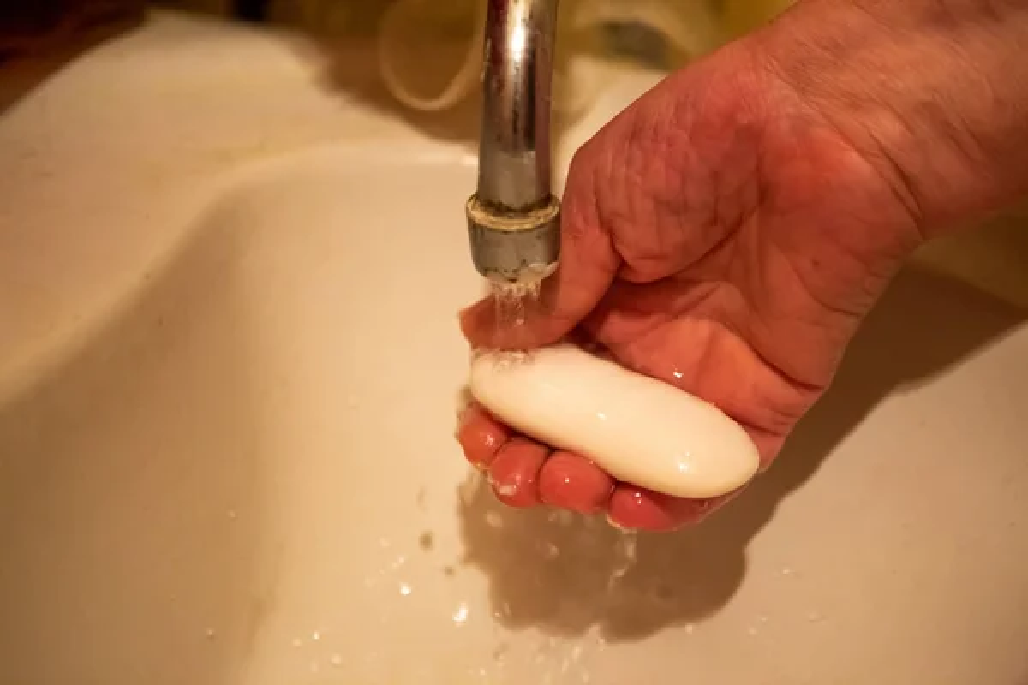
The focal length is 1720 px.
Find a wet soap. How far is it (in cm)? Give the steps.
Location: (615, 420)
Endpoints: (472, 365), (756, 471)
Size in the image = √((756 - 472)² + (471 - 365)²) = 303 px
Physical size ≈ 8.1 cm
Distance from the camera = focal length · physical size / size in the image = 1720 · 8.1 / 303 = 46.0 cm
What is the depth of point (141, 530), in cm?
47.4
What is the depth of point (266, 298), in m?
0.528
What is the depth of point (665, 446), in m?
0.451
